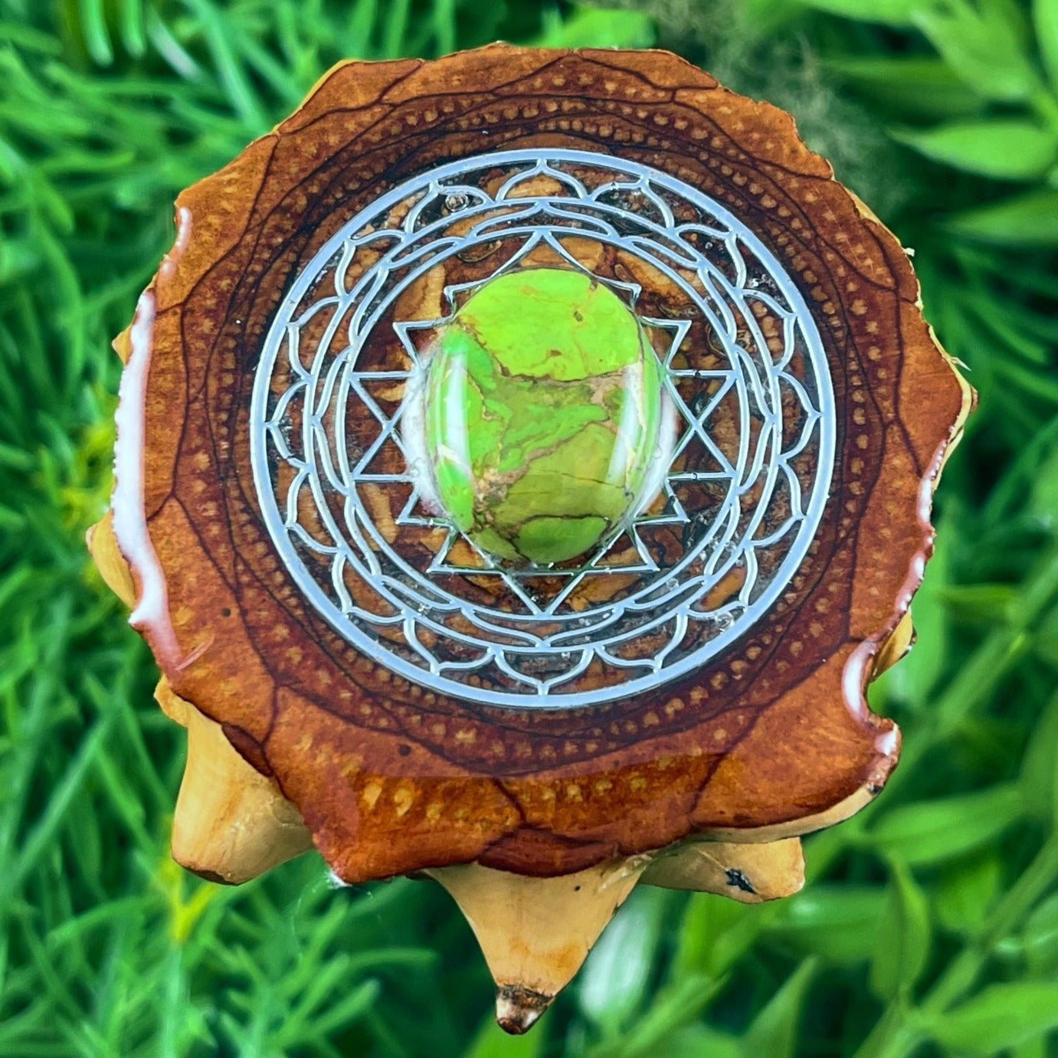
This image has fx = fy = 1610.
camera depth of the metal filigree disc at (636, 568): 3.3in
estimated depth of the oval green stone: 3.1in
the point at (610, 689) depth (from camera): 3.2in
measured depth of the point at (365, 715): 3.2in
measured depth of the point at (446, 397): 3.1in
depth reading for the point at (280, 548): 3.3in
